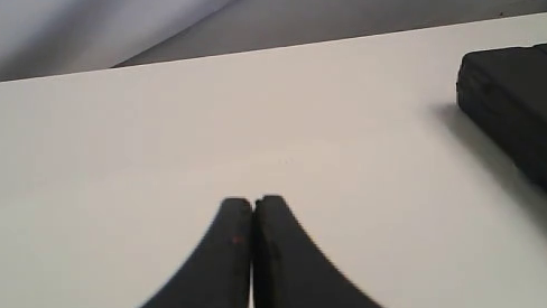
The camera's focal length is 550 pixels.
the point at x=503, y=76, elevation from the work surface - 5 cm
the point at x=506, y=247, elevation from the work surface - 0 cm
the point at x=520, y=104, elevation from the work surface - 5 cm
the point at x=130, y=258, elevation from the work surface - 0 cm
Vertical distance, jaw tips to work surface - 19 cm
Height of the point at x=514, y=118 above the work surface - 4 cm
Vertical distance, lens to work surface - 28 cm
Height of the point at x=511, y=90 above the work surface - 6 cm
